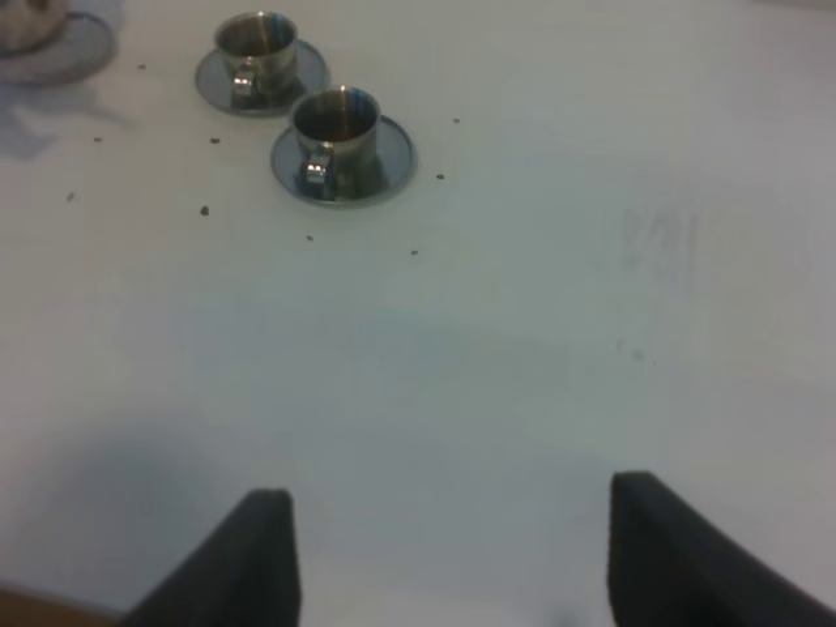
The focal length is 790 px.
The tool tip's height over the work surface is twenty-five centimetres.
